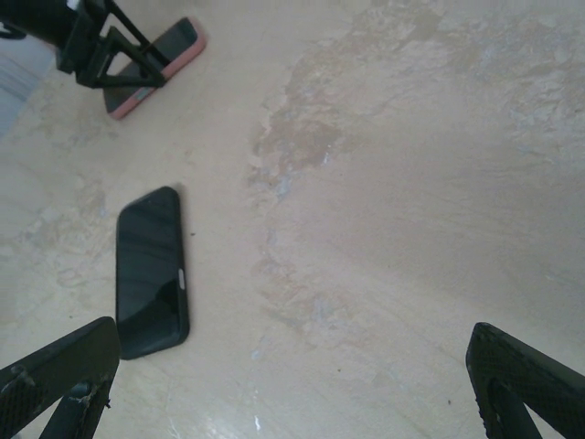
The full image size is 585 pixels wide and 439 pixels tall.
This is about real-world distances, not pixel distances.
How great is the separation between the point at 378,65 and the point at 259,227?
0.171 m

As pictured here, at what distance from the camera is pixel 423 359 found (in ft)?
0.701

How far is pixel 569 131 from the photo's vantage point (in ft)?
0.736

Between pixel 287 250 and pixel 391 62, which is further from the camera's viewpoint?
pixel 391 62

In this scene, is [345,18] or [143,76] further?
[143,76]

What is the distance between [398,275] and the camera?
0.237 meters

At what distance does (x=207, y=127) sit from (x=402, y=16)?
21.0cm

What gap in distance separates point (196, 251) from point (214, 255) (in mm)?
20

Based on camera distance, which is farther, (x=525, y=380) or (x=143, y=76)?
(x=143, y=76)

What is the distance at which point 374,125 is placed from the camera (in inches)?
11.27

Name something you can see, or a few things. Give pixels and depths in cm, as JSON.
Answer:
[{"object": "pink case", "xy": [178, 50], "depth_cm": 42.1}, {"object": "dark slab", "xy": [153, 271], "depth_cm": 32.1}]

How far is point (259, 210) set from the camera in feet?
1.000

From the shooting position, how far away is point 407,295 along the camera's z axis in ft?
0.757

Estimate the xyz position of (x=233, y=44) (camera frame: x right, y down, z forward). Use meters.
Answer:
(-0.064, -0.194, 0.401)

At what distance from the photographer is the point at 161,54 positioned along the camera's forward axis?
43.4 cm

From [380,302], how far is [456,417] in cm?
7.5

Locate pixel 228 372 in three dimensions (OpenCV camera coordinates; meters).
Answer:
(-0.046, 0.114, 0.264)

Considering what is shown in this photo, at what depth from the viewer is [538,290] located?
202 millimetres
